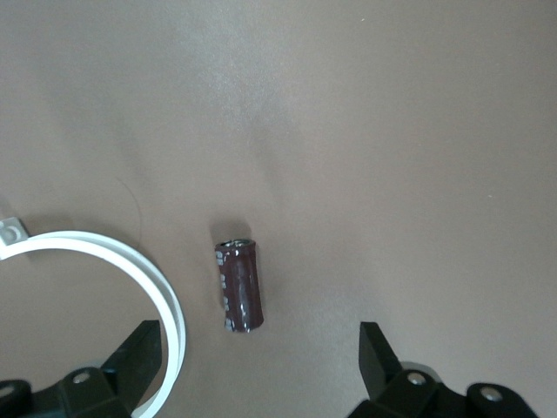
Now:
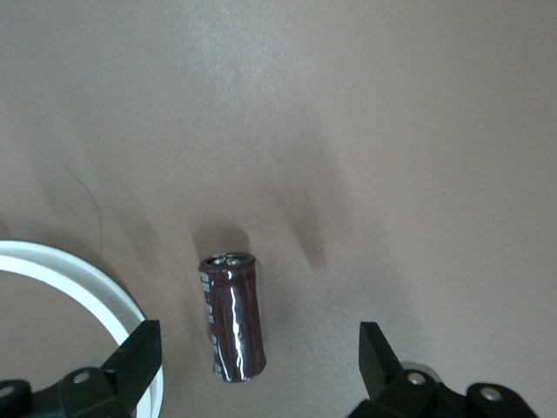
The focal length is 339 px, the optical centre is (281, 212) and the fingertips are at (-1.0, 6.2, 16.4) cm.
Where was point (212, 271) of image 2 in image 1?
[224, 250]
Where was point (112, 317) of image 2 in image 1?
[151, 284]
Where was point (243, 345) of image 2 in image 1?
[246, 306]
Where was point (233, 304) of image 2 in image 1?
[239, 275]
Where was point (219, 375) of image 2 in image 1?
[229, 327]
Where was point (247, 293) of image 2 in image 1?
[250, 267]
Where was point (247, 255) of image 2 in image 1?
[249, 240]
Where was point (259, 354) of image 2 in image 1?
[258, 313]
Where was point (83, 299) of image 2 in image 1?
[132, 271]
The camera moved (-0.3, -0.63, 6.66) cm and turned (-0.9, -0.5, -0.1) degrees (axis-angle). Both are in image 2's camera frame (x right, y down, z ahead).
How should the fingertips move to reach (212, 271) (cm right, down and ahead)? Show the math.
In image 1: (224, 250)
Lens distortion: small
Without the rotation = (224, 250) rotated by (0.9, 0.5, 0.1) degrees = (227, 244)
Parallax in y = 244 - 271 = -27 px
Pixels from centre = 244 - 212 = 32 px
Depth = (focal length × move down - pixels from centre × move ahead) / parallax = (339 × (-0.63) - 32 × 6.66) / (-27) = (-213.57 - 213.12) / (-27) = -426.69 / (-27) = 15.8 cm
Right of the camera = (x - centre x) × depth / focal length = (212 - 281) × 15.8 / 339 = -3.2 cm
Down from the camera = (y - centre y) × depth / focal length = (271 - 212) × 15.8 / 339 = 2.7 cm
Offset = (right, down, depth) - fingertips = (-3.2, 2.7, 15.8) - (-1.0, 6.2, 16.4) = (-2.2, -3.5, -0.6) cm
Between the fingers? no
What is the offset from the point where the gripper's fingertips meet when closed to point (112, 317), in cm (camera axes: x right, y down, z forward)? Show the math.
In image 1: (151, 284)
Lens distortion: small
Without the rotation = (151, 284) rotated by (0.9, 0.5, 0.1) degrees = (155, 278)
Parallax in x = 155 - 112 = 43 px
Pixels from centre = 155 - 281 = -126 px
Depth = (focal length × move right - pixels from centre × move ahead) / parallax = (339 × (-0.3) - (-126) × 6.66) / 43 = (-101.7 - (-839.16)) / 43 = 737.46 / 43 = 17.2 cm
Right of the camera = (x - centre x) × depth / focal length = (112 - 281) × 17.2 / 339 = -8.6 cm
Down from the camera = (y - centre y) × depth / focal length = (317 - 212) × 17.2 / 339 = 5.3 cm
Offset = (right, down, depth) - fingertips = (-8.6, 5.3, 17.2) - (-1.0, 6.2, 16.4) = (-7.6, -0.9, 0.8) cm
Between the fingers? no
